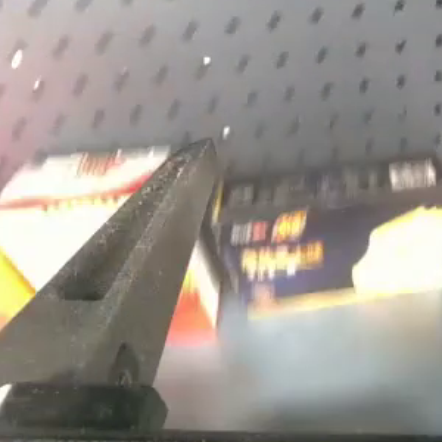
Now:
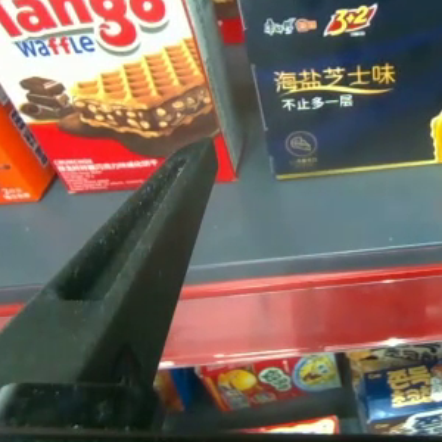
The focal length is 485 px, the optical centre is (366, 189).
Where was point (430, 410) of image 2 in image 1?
out of view
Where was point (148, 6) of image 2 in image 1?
out of view
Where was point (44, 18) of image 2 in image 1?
out of view
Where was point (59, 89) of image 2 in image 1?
out of view
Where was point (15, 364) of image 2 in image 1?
on the gripper
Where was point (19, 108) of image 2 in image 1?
out of view
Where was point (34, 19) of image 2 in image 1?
out of view
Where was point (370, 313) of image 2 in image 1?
out of view
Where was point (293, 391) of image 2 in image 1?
out of view
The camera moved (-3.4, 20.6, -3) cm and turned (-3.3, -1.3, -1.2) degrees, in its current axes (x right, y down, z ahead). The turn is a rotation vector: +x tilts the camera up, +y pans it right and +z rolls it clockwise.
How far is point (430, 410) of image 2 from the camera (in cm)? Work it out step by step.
In image 1: out of view, so can't triangulate
Depth ≈ 40.6 cm
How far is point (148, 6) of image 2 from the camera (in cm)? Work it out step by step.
In image 1: out of view, so can't triangulate
Depth ≈ 18.6 cm
